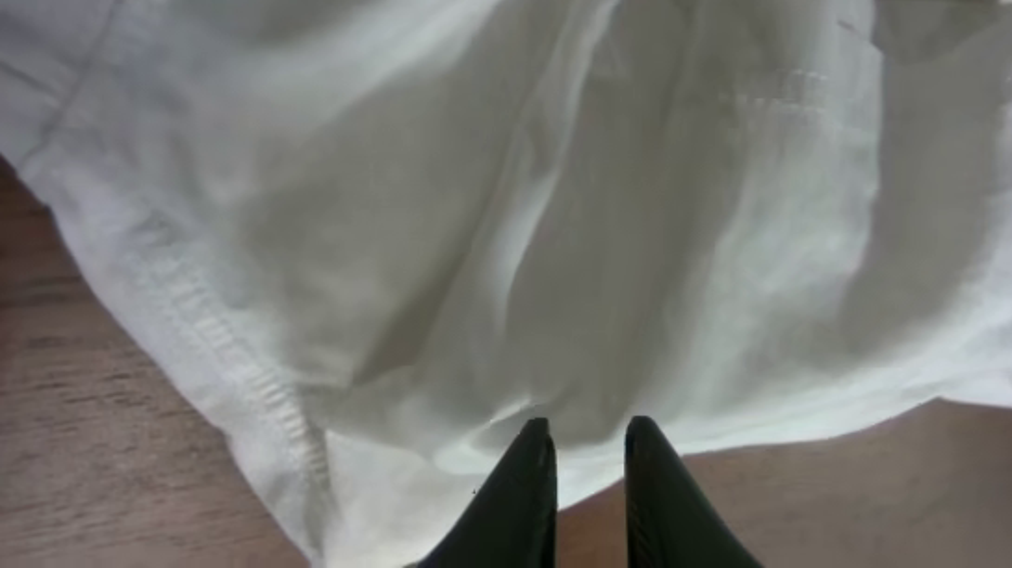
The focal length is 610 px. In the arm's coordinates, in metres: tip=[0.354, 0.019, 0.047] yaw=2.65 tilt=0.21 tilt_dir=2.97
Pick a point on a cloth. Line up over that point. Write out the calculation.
Cloth: pixel (489, 162)
Where the gripper would land: (549, 298)
Gap right in the image ≈ -0.012 m
Gap up in the image ≈ 0.031 m
Image right, in the arm's axes = (cos(yaw), sin(yaw)) = (cos(2.65), sin(2.65)) = (-0.882, 0.472)
Image up, in the arm's axes = (-sin(yaw), cos(yaw)) = (-0.472, -0.882)
Move = gap right × image right + gap up × image up = -0.012 × (-0.882, 0.472) + 0.031 × (-0.472, -0.882) = (-0.004, -0.033) m
Target = tip + move = (0.354, 0.019) + (-0.004, -0.033) = (0.350, -0.014) m
Distance to move = √((-0.004)² + (-0.033)²) = 0.033 m
Lined up before the move (within 0.02 m)? 0.033 ≥ 0.02, so no
